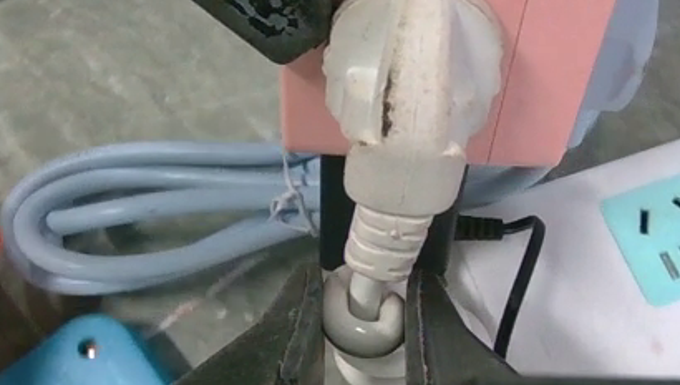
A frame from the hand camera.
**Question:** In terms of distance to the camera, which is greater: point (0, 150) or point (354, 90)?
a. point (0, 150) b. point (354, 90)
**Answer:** a.

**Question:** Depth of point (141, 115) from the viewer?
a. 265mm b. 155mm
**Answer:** a.

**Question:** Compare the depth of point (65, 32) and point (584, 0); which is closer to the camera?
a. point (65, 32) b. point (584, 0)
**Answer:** b.

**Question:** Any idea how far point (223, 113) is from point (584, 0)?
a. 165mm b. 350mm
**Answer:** a.

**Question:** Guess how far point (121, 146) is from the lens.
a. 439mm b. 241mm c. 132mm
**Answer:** b.

